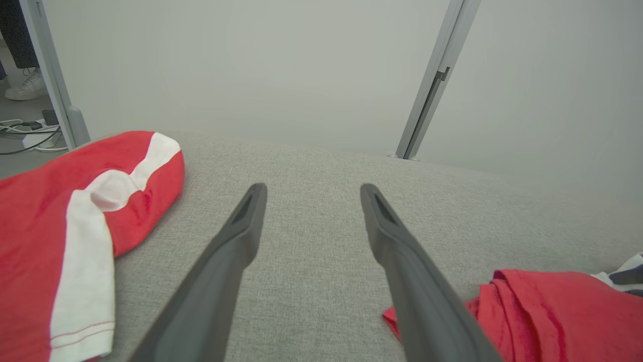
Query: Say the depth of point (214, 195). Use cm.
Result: About 26.9 cm
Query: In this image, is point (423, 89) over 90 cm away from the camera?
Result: No
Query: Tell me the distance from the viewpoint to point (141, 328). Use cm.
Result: About 15.6 cm
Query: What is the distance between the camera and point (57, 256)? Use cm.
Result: About 15.7 cm
